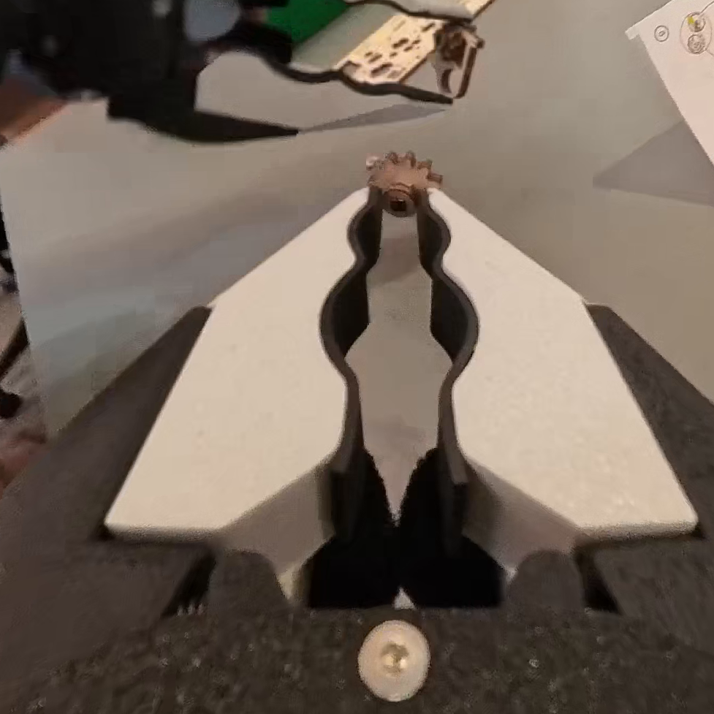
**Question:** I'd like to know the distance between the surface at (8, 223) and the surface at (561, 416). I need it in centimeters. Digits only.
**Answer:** 62

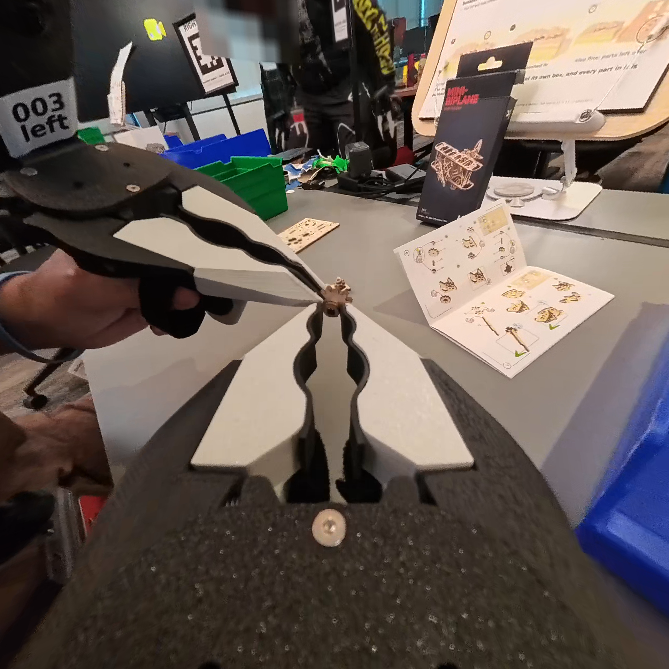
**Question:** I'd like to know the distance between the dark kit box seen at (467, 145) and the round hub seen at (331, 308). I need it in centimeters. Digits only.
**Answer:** 39

